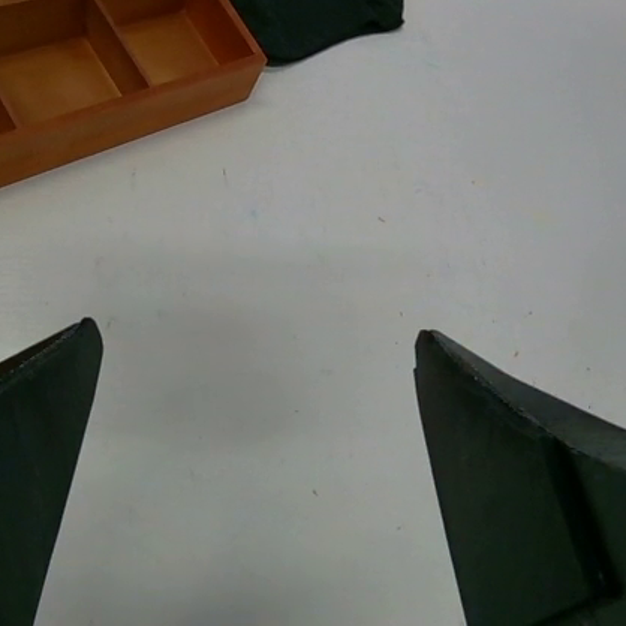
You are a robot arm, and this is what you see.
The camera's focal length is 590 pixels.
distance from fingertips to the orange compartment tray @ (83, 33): 34.7 cm
